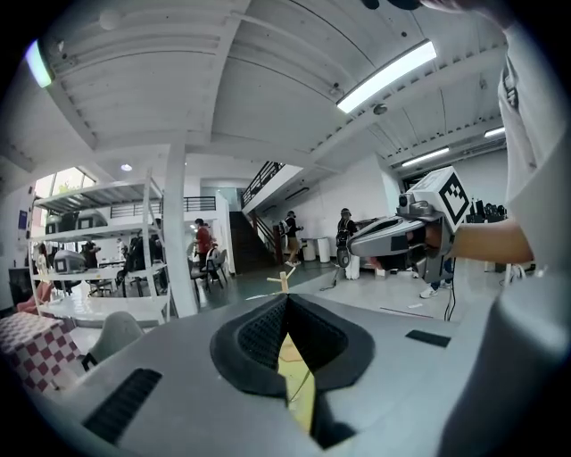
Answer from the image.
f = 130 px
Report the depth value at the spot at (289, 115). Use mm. The spot at (289, 115) has a depth from the camera of 1609 millimeters.
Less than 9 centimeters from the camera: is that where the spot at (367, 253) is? No
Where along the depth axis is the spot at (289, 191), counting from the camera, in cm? Seen from the camera, the spot at (289, 191) lies at a depth of 475.4 centimeters.
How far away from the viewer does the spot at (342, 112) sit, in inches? Relative to the camera, the spot at (342, 112) sits at a depth of 60.9 inches.
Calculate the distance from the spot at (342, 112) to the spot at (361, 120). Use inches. The estimated distance from the spot at (361, 120) to the spot at (342, 112) is 13.0 inches.
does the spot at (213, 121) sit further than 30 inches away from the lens Yes
